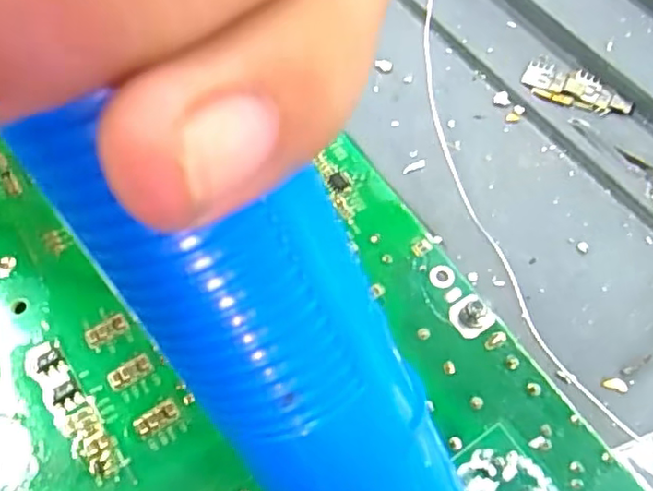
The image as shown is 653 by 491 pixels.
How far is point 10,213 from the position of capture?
162 mm

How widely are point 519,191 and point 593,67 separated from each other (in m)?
0.066

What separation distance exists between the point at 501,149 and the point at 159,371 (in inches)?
5.61

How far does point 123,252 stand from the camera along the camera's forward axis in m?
0.063

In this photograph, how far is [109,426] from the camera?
13.9 centimetres

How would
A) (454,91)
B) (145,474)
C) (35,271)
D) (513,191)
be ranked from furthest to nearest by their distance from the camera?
(454,91) → (513,191) → (35,271) → (145,474)

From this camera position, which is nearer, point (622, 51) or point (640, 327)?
point (640, 327)

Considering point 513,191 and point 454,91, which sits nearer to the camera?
point 513,191

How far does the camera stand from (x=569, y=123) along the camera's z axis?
0.227 metres

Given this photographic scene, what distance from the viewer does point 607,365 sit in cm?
18.2

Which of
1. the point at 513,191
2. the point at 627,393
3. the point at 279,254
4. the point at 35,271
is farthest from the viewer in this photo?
the point at 513,191

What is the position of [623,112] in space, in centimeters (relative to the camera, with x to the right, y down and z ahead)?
(11.0, -5.0, 22.9)

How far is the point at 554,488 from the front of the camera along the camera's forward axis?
0.138 meters

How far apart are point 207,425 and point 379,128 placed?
0.131 metres

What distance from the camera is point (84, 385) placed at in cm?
14.2

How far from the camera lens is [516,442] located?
0.142 meters

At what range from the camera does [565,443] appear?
0.468ft

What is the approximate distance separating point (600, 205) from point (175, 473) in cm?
16.0

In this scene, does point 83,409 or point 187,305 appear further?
point 83,409

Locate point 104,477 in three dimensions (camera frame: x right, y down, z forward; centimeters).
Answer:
(-4.8, 5.0, 13.4)

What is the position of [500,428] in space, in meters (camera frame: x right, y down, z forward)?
(0.040, 0.043, 0.144)

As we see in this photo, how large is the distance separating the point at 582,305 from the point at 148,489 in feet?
0.442

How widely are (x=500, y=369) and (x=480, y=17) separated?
0.164 meters
